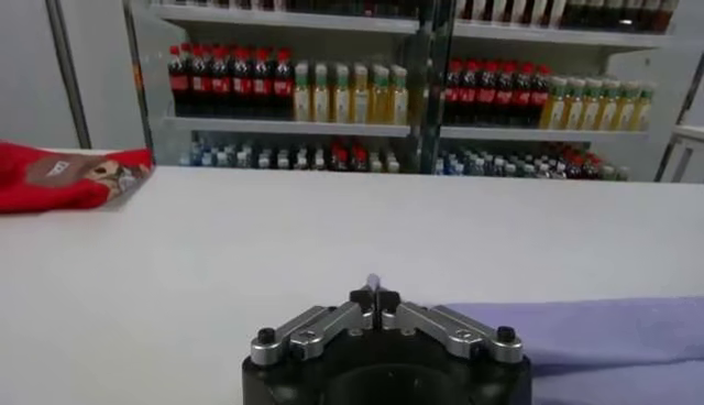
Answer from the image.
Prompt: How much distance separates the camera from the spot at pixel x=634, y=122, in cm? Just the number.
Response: 145.2

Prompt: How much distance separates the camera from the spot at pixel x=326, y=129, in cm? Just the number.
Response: 133.6

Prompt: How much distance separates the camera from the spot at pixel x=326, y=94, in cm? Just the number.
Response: 131.9

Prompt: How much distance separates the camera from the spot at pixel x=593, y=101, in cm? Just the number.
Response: 141.0

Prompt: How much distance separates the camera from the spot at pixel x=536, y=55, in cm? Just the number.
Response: 163.7

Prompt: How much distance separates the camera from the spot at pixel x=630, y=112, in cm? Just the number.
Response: 143.7

